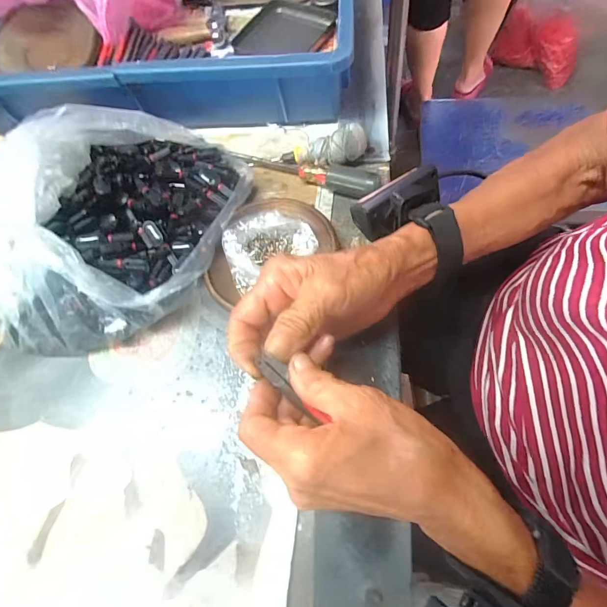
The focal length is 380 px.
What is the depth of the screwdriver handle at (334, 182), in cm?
35.5
